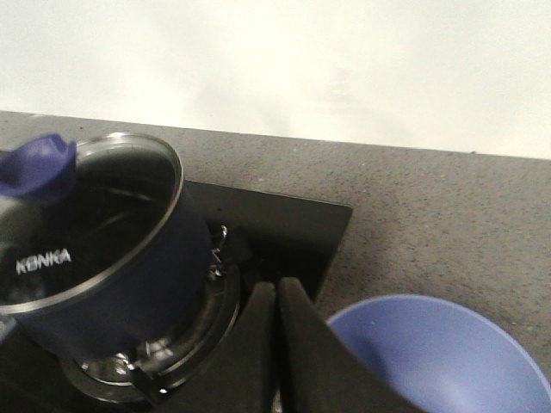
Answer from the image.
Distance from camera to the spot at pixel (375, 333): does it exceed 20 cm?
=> Yes.
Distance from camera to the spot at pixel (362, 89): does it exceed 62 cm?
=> No.
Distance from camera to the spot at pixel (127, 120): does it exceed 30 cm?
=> Yes.
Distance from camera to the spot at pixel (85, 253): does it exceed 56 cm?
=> No.
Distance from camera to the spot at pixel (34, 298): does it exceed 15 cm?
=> Yes.
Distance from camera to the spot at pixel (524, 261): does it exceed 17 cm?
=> Yes.
